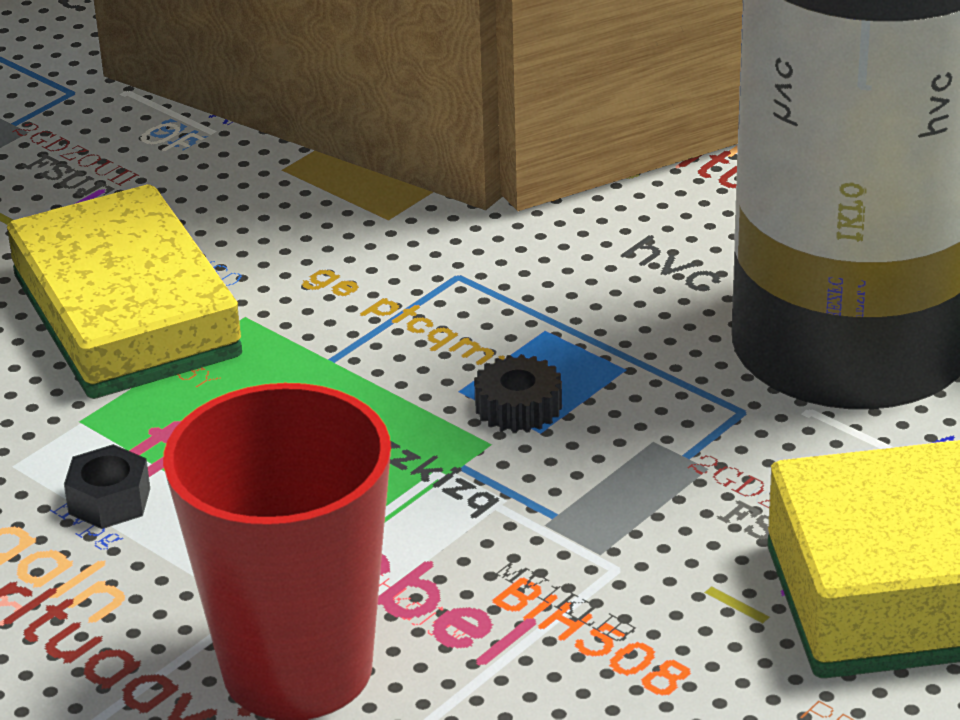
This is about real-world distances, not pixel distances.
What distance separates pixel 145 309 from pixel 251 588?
0.203 metres

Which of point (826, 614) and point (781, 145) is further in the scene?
point (781, 145)

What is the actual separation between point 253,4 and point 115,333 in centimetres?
18.4

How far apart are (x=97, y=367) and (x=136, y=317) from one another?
23 mm

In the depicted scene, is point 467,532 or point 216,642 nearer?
point 216,642

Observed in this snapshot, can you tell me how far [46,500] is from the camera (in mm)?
895

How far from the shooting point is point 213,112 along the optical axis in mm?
1098

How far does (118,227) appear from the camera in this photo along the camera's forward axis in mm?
985

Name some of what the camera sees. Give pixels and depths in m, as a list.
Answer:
- gear (518, 393): 0.917 m
- cup (291, 568): 0.758 m

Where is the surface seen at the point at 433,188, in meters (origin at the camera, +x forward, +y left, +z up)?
(1.045, 0.019, 0.068)

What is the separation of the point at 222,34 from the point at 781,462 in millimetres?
347

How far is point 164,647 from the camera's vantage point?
0.833 meters

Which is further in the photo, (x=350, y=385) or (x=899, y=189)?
(x=350, y=385)

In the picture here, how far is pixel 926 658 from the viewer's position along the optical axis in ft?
2.666

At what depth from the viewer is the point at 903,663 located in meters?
0.812

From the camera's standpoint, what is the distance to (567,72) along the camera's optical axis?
39.47 inches

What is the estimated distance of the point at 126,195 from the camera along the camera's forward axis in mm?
1003

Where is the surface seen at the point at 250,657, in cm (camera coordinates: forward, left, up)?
(78.8, 6.9, -9.0)
